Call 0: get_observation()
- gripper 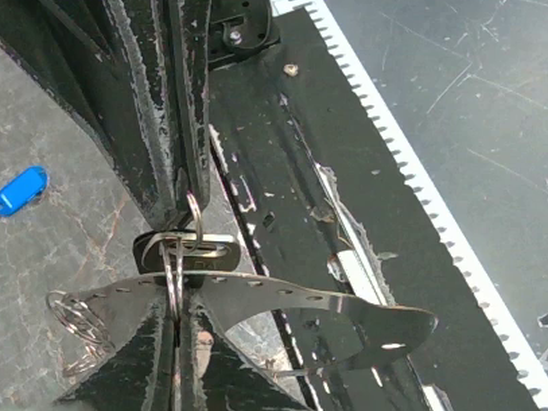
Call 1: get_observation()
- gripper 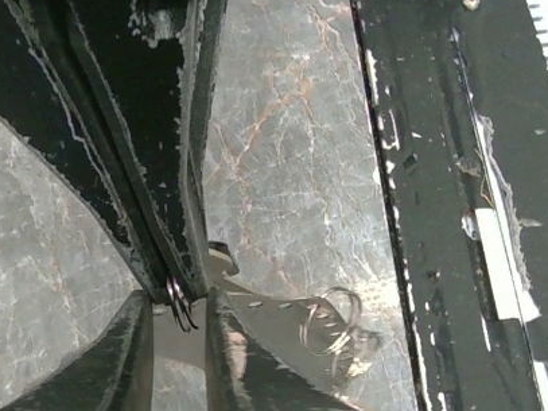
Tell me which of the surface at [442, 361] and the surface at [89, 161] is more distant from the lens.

surface at [442, 361]

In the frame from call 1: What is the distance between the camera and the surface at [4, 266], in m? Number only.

0.401

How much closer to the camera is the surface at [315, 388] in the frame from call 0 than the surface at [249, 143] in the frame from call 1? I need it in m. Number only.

0.076

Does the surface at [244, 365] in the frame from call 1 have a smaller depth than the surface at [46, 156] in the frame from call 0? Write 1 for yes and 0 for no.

1

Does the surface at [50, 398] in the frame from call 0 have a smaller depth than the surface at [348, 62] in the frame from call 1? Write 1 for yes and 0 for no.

1

